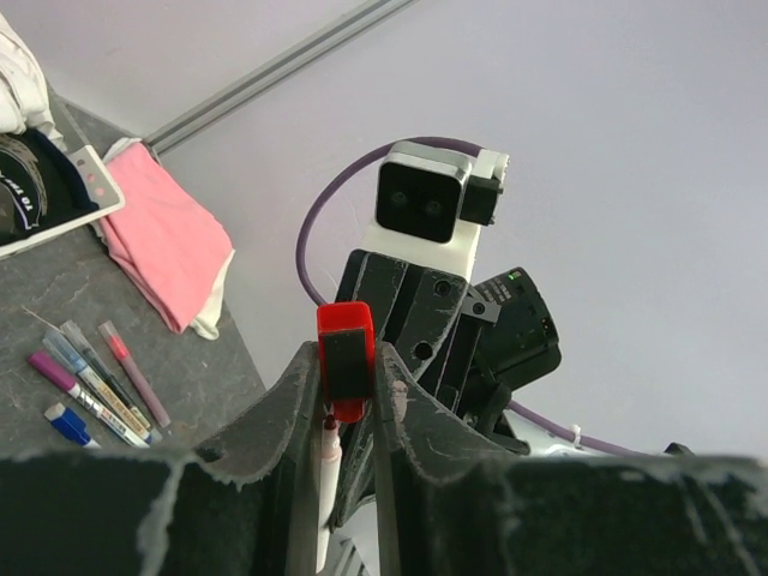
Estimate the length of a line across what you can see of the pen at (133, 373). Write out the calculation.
Physical size ≈ 11.8 cm
Edge pixels: (103, 323), (166, 425)
Size in the image = √((166 − 103)² + (425 − 323)²) = 120 px
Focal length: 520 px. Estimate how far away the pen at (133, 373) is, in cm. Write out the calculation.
Depth = focal length × physical size ÷ size in the image = 520 × 11.8 ÷ 120 = 51.1 cm
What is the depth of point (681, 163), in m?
0.736
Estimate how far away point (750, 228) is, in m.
0.719
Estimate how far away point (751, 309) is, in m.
0.718
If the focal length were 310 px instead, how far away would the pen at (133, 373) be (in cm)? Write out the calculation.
Depth = focal length × physical size ÷ size in the image = 310 × 11.8 ÷ 120 = 30.5 cm
